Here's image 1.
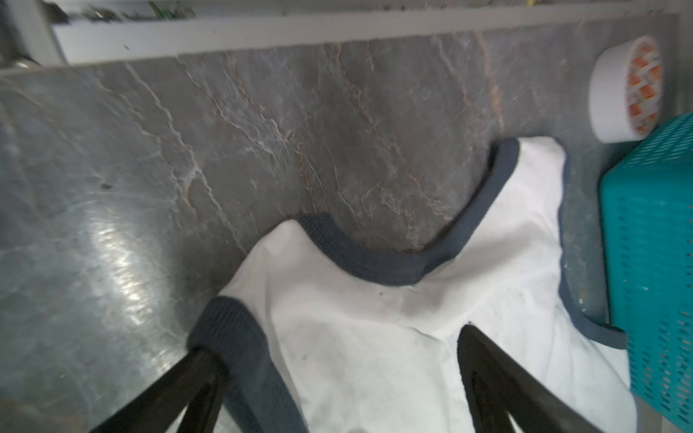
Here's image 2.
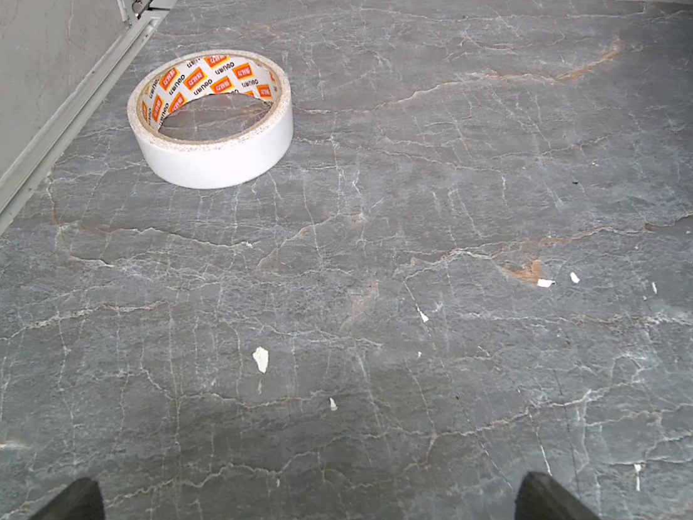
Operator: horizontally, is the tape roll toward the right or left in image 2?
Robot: left
